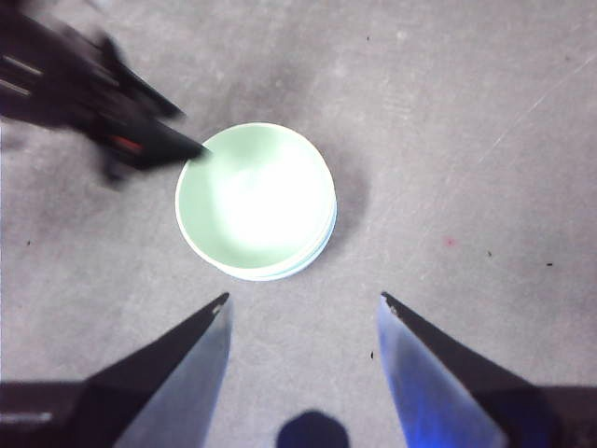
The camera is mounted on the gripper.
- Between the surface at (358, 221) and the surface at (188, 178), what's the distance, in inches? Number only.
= 7
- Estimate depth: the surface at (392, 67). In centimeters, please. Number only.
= 48
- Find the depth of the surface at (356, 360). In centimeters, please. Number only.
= 38
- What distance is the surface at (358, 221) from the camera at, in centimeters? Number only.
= 42
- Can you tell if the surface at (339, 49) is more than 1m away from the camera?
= no
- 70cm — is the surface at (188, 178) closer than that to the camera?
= yes
